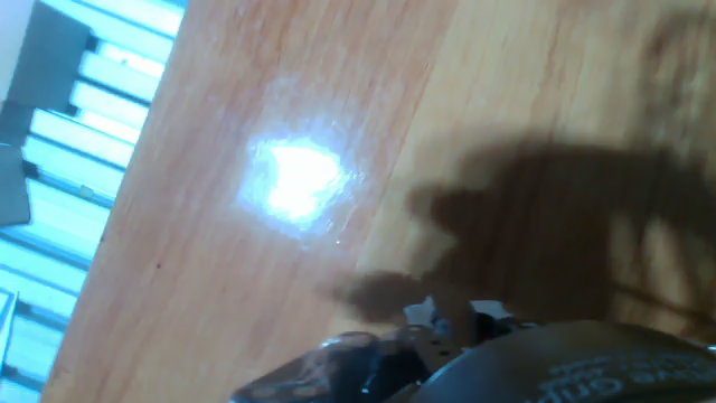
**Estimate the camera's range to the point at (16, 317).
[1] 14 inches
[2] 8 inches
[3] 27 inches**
[1] 14 inches

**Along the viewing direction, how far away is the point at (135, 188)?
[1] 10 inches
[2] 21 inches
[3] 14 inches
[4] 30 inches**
[3] 14 inches

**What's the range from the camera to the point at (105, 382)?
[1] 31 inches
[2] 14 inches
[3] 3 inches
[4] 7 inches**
[2] 14 inches

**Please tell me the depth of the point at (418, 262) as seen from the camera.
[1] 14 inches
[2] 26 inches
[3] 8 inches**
[1] 14 inches

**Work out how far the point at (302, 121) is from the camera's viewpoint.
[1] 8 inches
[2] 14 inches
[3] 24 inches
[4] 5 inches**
[2] 14 inches

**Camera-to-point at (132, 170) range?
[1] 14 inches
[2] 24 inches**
[1] 14 inches

